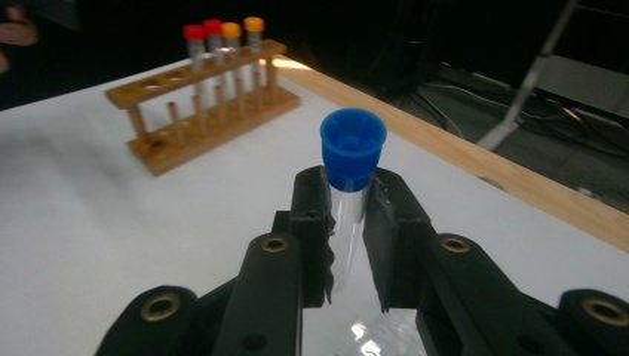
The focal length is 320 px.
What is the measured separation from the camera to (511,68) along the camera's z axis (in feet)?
6.19

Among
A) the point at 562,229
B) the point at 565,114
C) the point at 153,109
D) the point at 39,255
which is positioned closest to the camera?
the point at 39,255

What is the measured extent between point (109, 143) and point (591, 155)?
1893 millimetres

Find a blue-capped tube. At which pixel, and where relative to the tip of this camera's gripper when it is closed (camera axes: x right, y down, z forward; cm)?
[349,199], offset (0.1, -0.3, -2.5)

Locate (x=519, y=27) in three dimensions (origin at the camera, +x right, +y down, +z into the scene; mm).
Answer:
(1136, -832, 1754)

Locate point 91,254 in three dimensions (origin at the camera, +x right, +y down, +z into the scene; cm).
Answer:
(-20.5, 7.0, 29.5)

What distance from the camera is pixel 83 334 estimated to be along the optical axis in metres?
0.24

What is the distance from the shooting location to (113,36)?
936 mm

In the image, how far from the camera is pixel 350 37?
1497mm

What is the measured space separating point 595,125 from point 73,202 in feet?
7.21

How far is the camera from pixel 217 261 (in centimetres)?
29.6

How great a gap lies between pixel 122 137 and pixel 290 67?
348 millimetres

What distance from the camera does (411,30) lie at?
1553mm

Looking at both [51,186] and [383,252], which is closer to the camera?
[383,252]

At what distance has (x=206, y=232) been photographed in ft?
1.05

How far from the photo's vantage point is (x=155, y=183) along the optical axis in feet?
1.20

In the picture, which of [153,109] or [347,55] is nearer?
[153,109]

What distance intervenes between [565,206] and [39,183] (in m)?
0.62
